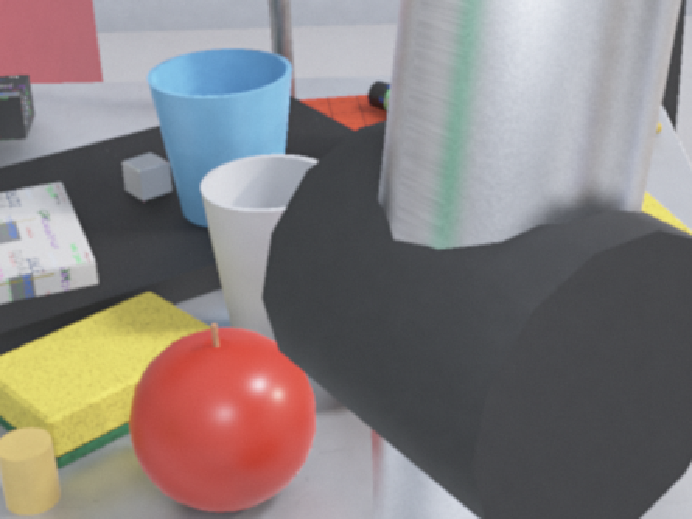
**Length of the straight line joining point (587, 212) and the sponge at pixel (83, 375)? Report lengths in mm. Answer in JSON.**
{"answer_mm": 338}

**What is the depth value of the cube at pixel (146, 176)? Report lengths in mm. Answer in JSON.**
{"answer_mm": 821}

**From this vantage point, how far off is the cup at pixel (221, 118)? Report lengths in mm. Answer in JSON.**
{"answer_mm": 743}

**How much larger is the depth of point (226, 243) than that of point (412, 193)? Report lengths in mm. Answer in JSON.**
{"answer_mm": 275}

